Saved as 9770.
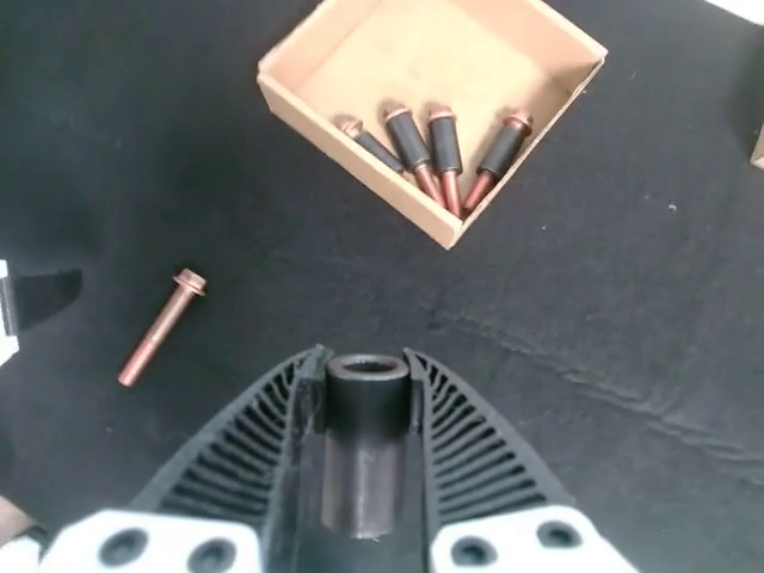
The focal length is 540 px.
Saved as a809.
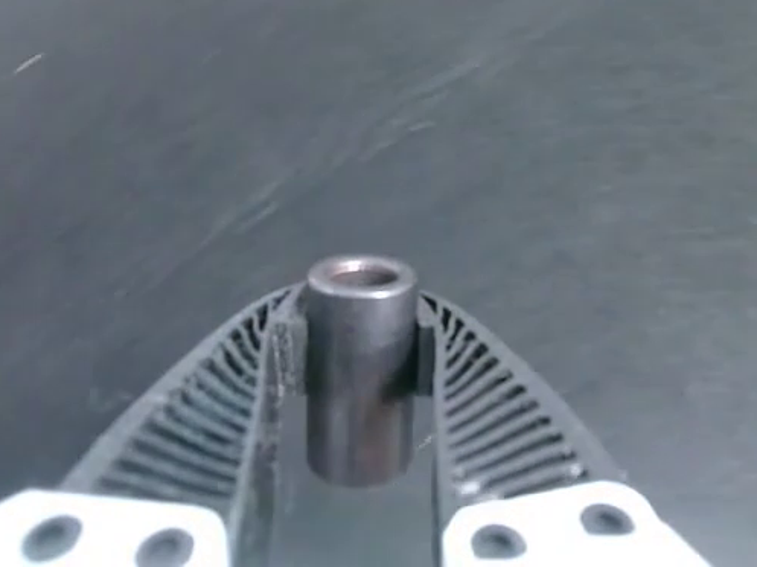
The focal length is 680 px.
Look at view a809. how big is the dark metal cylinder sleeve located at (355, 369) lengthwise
4.2 cm.
